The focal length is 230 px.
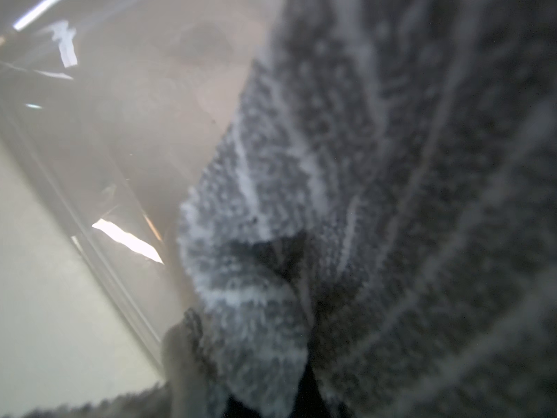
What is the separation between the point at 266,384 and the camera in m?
0.06

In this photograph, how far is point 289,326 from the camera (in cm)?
6.1

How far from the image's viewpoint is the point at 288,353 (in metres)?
0.06

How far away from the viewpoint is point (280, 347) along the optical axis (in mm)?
60
